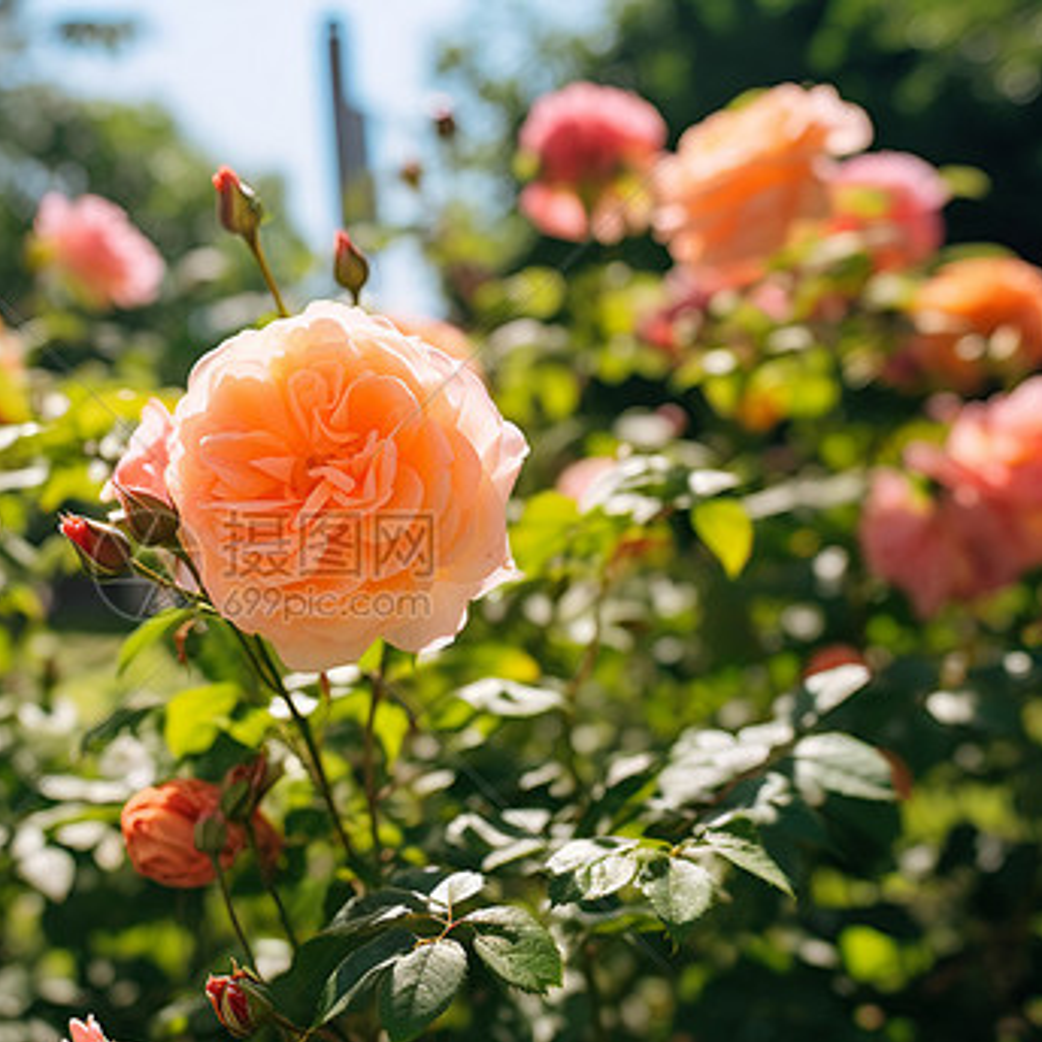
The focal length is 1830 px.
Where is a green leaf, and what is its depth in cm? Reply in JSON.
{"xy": [422, 988], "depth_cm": 46.7}
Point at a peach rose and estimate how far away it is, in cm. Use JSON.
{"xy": [343, 486], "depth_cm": 48.3}
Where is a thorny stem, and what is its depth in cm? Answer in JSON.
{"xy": [304, 734], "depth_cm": 53.3}
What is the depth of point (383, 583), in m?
0.488
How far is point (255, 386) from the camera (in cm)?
49.0
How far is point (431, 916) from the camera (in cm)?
49.7
